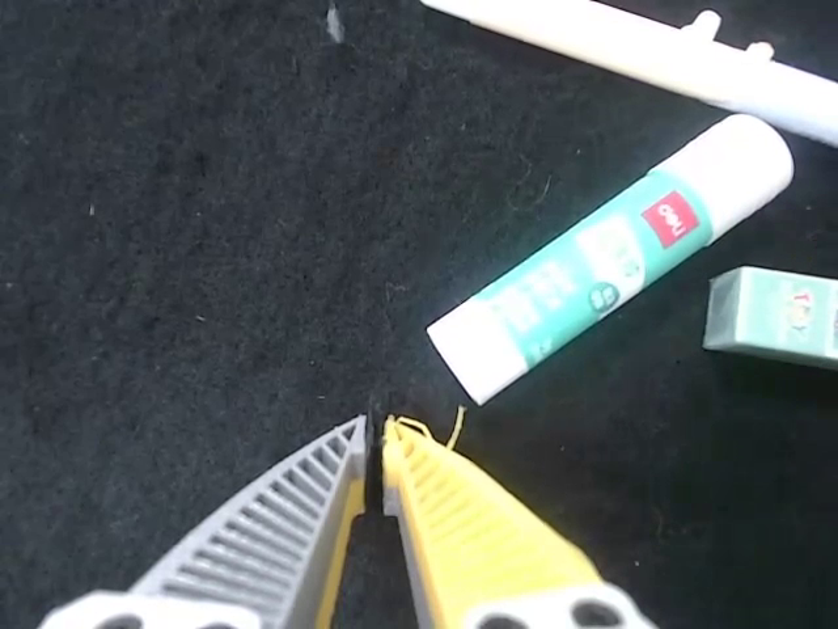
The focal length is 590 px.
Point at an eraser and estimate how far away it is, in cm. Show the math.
Location: (773, 316)
Opposite edges: (769, 357), (781, 271)
Size in pixels = √((781 − 769)² + (357 − 271)²) = 87 px
Real size ≈ 1.8 cm
Distance = focal length × real size / size in pixels = 590 × 1.8 / 87 = 12.2 cm
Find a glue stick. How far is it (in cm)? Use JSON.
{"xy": [616, 256], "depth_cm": 11.8}
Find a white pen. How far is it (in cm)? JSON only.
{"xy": [655, 54], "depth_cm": 13.7}
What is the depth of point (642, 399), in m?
0.135
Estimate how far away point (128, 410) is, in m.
0.141
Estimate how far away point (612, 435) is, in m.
0.135
